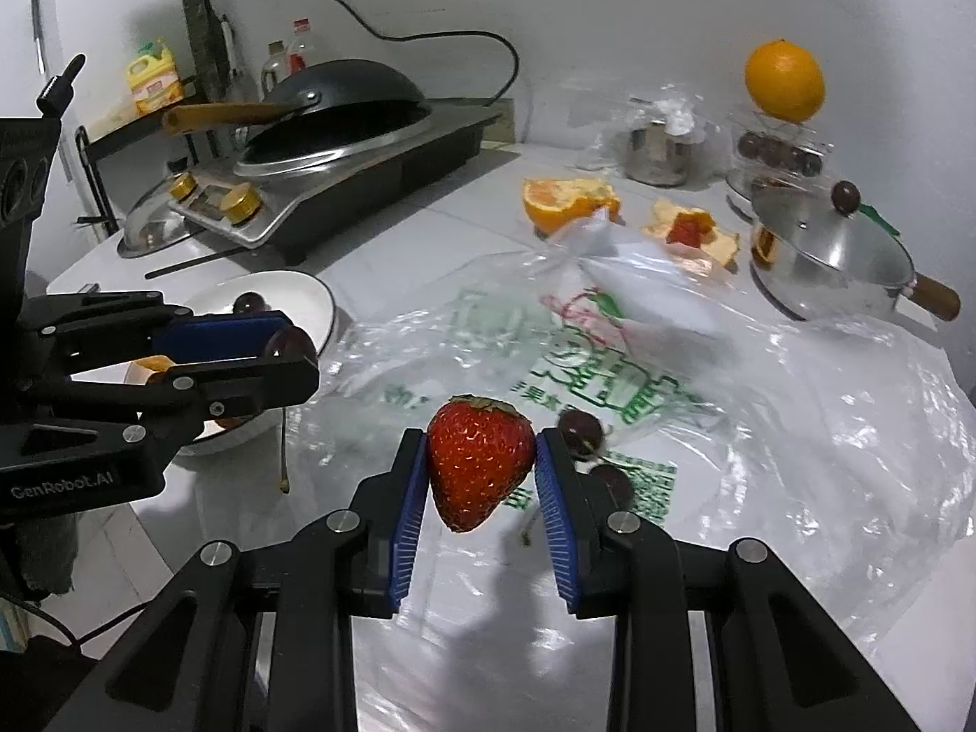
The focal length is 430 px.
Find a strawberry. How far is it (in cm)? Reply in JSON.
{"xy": [481, 442], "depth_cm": 11.1}
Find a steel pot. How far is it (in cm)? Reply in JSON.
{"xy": [823, 259], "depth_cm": 24.8}
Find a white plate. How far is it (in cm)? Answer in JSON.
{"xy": [294, 294], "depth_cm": 32.8}
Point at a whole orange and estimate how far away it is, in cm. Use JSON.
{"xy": [784, 79], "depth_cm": 29.6}
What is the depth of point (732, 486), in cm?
18.0
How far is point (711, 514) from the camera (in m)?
0.179
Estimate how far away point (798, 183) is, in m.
0.351
